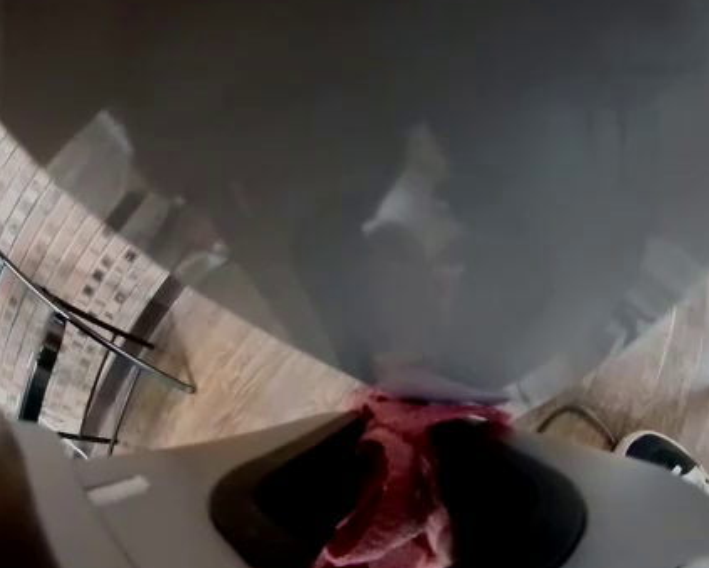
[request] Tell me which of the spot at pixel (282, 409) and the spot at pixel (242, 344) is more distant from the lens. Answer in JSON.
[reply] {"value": "spot at pixel (242, 344)"}
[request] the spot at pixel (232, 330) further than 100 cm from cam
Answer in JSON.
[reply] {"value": false}
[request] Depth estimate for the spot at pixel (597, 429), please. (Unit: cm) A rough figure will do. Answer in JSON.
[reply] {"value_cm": 23}
